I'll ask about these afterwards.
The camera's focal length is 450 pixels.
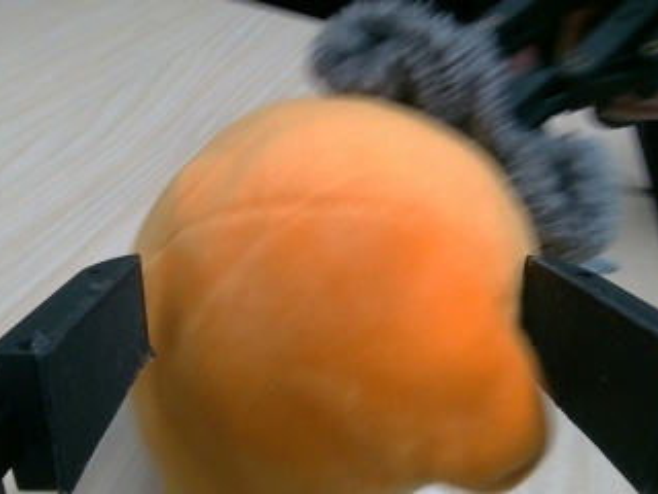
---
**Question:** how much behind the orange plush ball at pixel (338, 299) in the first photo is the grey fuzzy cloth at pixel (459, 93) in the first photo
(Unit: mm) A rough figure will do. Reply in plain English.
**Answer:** The grey fuzzy cloth at pixel (459, 93) in the first photo sits 63mm further back.

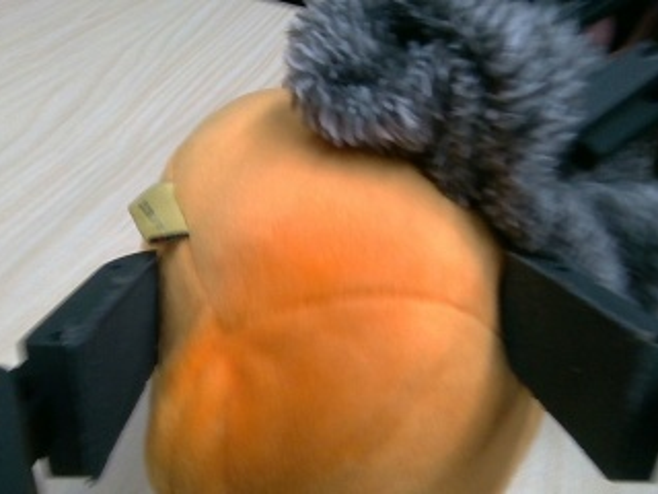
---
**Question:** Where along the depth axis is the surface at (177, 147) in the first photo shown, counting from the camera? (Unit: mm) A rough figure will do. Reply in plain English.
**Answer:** Looks like 274mm.

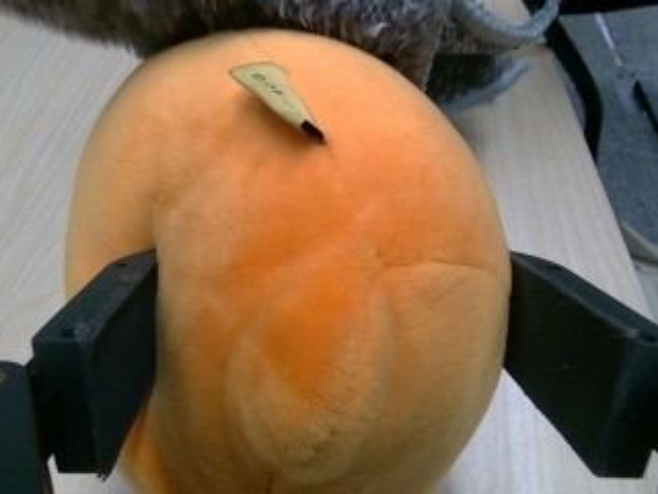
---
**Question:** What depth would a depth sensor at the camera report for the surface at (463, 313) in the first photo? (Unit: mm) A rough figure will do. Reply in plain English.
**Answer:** Approximately 84mm.

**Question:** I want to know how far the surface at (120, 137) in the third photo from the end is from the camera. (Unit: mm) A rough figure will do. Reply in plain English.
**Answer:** 270mm or so.

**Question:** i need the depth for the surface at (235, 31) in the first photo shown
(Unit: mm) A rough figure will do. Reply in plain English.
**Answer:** Estimated at 412mm.

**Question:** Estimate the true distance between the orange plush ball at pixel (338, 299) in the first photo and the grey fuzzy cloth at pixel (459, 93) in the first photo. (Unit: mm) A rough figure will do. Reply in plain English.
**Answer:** Close to 94mm.

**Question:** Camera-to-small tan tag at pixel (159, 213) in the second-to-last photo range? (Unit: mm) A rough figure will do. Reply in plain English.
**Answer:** Somewhere near 85mm.

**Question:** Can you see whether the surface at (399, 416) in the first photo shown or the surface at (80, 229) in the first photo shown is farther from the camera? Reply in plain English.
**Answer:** Farther: the surface at (80, 229) in the first photo shown

